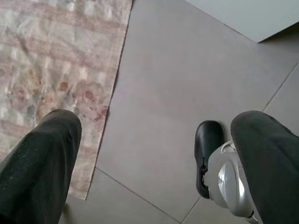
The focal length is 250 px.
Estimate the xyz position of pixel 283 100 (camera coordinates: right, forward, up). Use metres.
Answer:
(0.323, 0.610, 0.027)

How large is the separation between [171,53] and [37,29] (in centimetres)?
35.7

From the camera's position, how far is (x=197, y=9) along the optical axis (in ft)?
1.976

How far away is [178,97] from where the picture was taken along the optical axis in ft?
2.078

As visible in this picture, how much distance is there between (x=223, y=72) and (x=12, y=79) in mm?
555

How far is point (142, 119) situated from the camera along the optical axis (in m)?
0.648

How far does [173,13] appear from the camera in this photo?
60.9cm

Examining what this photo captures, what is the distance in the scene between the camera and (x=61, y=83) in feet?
2.148

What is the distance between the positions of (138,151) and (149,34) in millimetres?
301

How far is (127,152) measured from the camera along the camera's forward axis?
662 mm

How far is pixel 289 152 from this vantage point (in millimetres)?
69

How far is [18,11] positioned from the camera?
0.647 metres

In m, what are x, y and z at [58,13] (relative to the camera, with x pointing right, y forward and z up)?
(-0.233, 0.636, 0.253)

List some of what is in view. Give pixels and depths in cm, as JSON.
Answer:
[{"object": "floral rug", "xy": [48, 55], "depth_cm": 65.0}]

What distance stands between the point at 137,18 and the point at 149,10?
32 mm
